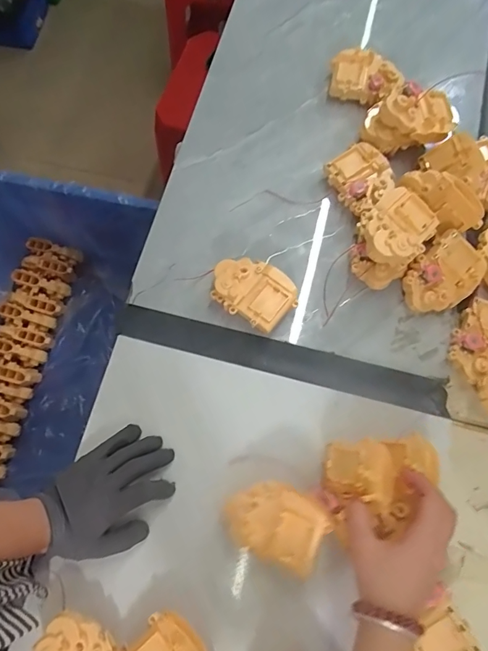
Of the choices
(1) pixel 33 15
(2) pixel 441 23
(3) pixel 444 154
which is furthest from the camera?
(1) pixel 33 15

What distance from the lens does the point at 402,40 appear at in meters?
0.661

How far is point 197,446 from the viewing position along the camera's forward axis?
475 mm

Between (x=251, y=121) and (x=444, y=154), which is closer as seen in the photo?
(x=444, y=154)

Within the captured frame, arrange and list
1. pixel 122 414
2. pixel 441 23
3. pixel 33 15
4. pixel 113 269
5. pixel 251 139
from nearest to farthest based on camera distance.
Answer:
pixel 122 414, pixel 251 139, pixel 441 23, pixel 113 269, pixel 33 15

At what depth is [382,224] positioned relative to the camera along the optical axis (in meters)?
0.470

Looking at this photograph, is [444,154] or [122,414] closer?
[122,414]

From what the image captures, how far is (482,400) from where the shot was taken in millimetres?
459

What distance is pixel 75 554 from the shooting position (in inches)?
16.37

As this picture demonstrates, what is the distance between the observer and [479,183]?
51.1 centimetres

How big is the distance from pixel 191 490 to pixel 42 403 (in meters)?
0.441

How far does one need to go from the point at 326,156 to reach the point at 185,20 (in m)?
1.055

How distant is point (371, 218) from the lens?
47.9cm

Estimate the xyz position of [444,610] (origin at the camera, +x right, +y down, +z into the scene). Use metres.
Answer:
(0.186, 0.265, 0.390)

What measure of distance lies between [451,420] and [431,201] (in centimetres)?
25.9

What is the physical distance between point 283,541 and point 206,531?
0.316 ft

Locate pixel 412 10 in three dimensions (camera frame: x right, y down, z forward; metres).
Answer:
(0.270, -0.504, 0.671)

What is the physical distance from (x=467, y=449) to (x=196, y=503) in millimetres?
308

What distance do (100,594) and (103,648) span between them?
0.049m

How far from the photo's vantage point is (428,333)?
507 millimetres

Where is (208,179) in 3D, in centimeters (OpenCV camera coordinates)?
(-4.9, -20.0, 57.5)

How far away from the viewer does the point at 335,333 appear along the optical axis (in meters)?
0.514

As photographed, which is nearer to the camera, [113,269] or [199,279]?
[199,279]
